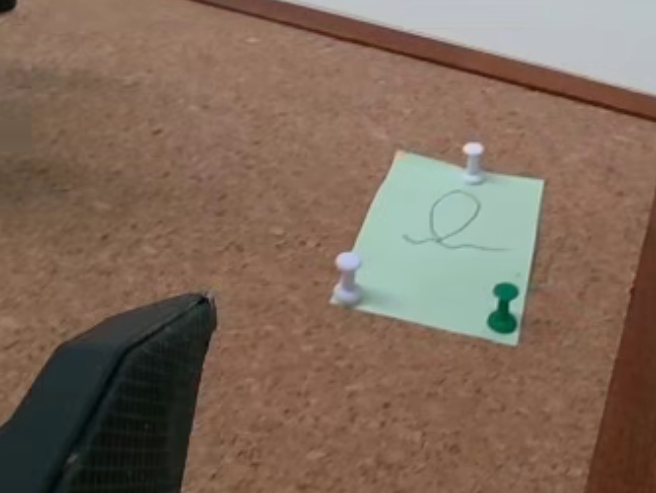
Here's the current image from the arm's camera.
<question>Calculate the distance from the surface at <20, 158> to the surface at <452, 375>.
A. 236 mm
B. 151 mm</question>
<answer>B.</answer>
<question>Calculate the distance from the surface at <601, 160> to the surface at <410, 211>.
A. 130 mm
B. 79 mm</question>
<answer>B.</answer>
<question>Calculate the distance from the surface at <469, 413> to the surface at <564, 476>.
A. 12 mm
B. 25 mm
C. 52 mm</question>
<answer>B.</answer>
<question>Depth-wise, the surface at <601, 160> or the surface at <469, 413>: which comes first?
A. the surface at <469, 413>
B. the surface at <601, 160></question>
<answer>A.</answer>
